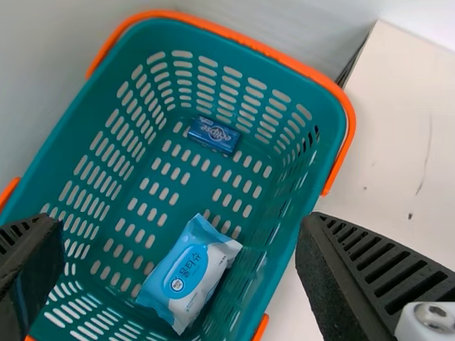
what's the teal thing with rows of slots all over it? it's a plastic basket.
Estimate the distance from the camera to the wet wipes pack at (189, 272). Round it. 17 inches
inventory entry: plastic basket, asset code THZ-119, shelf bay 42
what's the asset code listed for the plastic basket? the asset code is THZ-119.
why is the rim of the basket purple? the rim isn't purple, it's orange.
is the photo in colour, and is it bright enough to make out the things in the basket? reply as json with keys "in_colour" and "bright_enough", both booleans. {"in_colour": true, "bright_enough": true}
